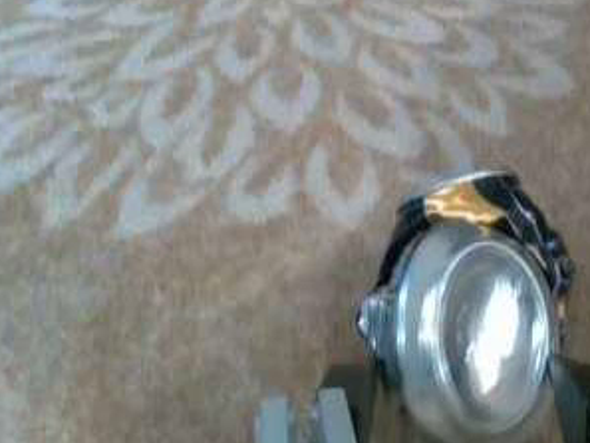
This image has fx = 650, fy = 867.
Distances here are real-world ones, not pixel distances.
Operator: I'd like to know the distance between the spot at pixel (332, 173) and the spot at pixel (88, 338).
Robot: 124 mm
Operator: I'd like to know the distance between the spot at pixel (549, 112) and the spot at pixel (442, 289).
Robot: 189 mm
Operator: I'd like to know the distance between the spot at pixel (394, 346) and the spot at pixel (26, 420).
Robot: 145 mm
Operator: From where this photo was taken, how far away is the spot at pixel (332, 173)?
Robot: 333 mm
Operator: Report the depth value at the spot at pixel (88, 338).
Robot: 286 mm
Operator: What's the depth to the spot at pixel (394, 346)?
Robot: 203 mm
